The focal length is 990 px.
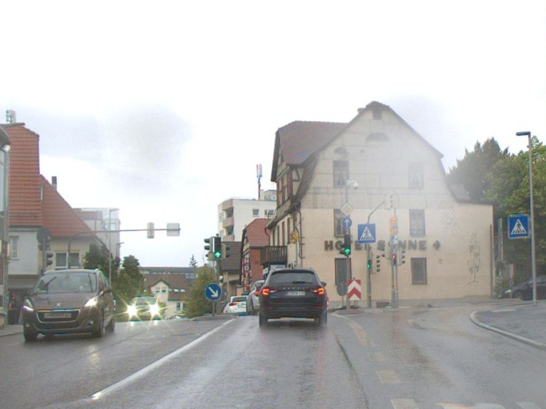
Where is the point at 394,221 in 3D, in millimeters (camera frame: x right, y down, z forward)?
(6713, 872, 54334)

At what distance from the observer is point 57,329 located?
77.8 feet

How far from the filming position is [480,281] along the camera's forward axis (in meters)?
64.4

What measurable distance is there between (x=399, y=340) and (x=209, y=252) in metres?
8.18

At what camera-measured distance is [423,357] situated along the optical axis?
37450 mm

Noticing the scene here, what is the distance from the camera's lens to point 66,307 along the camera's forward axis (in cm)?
2373

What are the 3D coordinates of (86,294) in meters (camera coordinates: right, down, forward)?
(-4.49, 2.09, 24.41)

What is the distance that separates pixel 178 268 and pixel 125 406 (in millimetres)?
24489

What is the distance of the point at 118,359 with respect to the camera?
17028 millimetres

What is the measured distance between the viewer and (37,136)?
64.7m

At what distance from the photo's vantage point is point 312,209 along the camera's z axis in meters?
63.5

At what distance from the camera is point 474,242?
64691 millimetres

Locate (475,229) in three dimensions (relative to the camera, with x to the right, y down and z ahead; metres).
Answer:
(13.41, 1.57, 64.86)

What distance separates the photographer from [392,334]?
39066 mm
